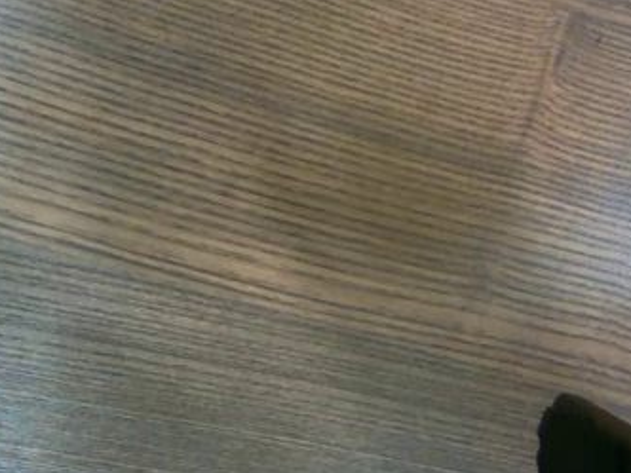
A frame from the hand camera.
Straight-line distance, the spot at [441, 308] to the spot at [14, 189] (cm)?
I'd say 12.0 centimetres.

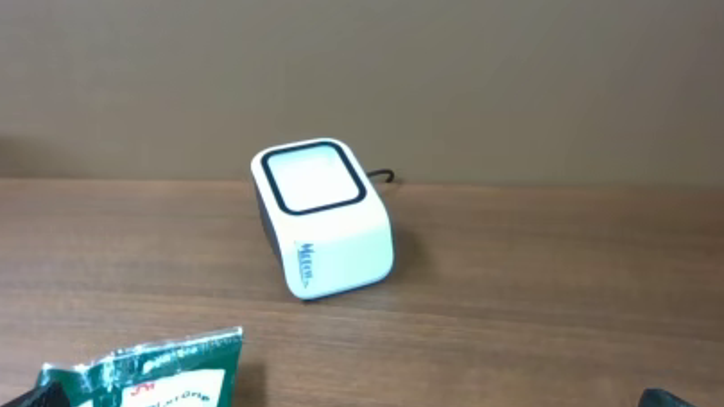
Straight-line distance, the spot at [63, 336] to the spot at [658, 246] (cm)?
I'd say 48.3 centimetres.

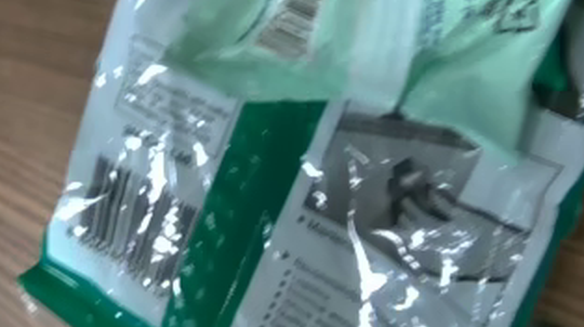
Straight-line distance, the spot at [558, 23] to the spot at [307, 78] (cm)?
I'd say 4.6 centimetres.

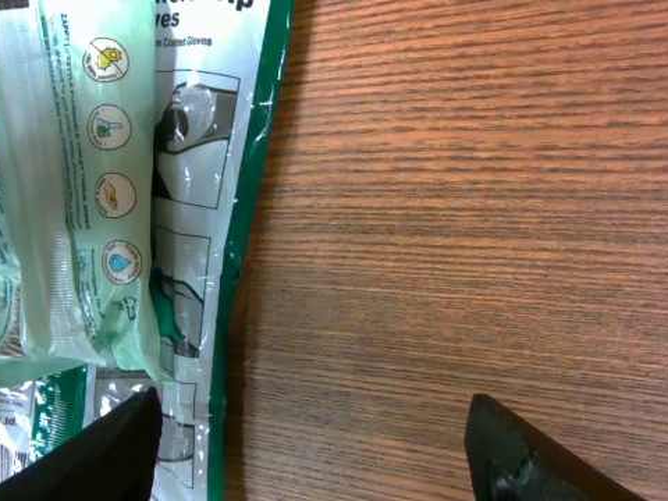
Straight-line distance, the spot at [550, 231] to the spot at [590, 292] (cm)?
I'd say 1.9 centimetres.

